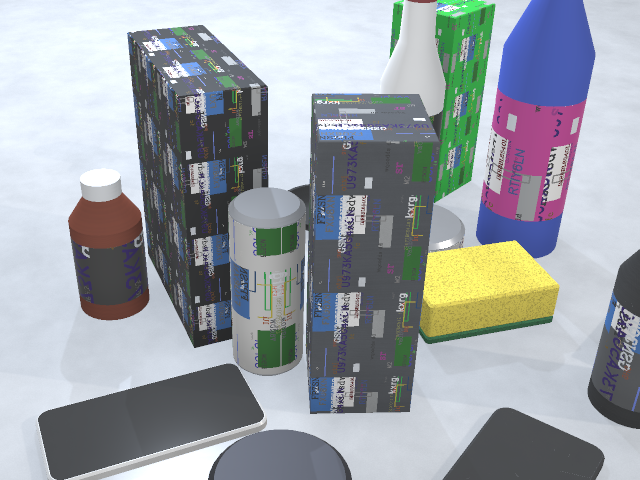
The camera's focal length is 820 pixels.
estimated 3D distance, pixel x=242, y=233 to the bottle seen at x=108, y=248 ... 137 mm
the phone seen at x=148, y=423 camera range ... 549 mm
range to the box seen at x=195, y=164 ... 553 mm
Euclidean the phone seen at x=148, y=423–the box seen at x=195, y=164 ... 177 mm
